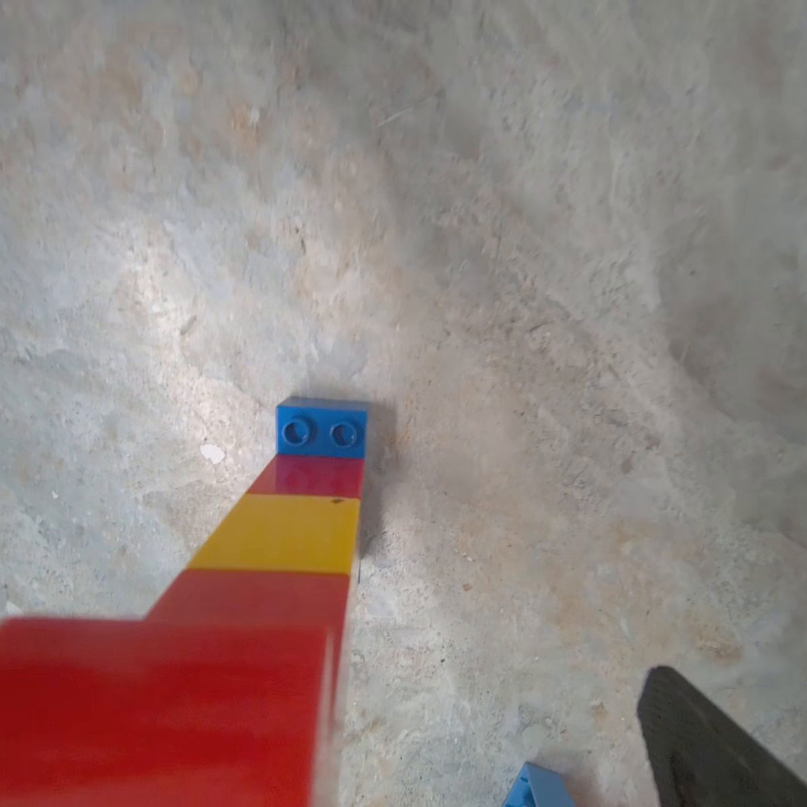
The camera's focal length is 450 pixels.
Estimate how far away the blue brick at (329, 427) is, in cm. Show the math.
True span ~ 3.3 cm
Edges: (277, 425), (366, 430)
Span in pixels = sqrt((366 - 277)**2 + (430 - 425)**2) = 89 px
Distance from the camera = focal length * true span / span in pixels = 450 * 3.3 / 89 = 16.7 cm
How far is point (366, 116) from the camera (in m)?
0.158
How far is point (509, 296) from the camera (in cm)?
17.2
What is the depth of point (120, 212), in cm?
16.3
